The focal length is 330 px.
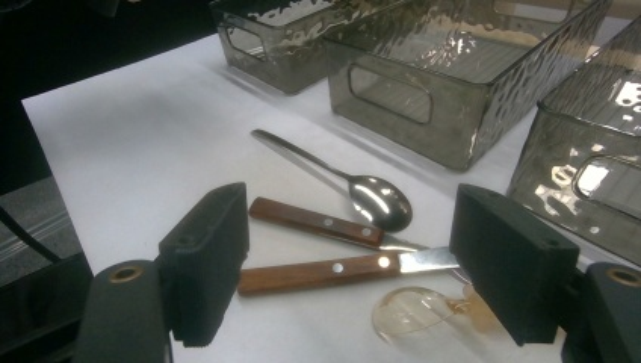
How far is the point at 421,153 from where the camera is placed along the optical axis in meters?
0.27

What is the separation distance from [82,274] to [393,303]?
313 mm

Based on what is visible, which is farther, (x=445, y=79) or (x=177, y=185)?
(x=177, y=185)

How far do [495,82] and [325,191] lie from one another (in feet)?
0.45

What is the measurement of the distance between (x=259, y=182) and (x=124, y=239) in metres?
0.11

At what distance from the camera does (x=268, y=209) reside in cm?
23.6

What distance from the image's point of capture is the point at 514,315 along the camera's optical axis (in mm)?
75

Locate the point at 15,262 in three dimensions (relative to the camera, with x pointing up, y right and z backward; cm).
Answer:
(-25.3, -95.1, -102.1)

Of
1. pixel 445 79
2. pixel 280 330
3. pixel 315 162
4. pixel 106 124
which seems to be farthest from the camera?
pixel 106 124

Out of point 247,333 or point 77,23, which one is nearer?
point 247,333

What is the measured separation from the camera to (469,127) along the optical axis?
22.9cm

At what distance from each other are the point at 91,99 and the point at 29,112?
7.2 cm

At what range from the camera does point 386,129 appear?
289 mm

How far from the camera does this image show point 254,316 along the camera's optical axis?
0.19 m

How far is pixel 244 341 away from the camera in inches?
7.10

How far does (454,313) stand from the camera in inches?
6.80

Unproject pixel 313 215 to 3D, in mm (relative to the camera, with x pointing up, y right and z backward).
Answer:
(-23, -4, -228)
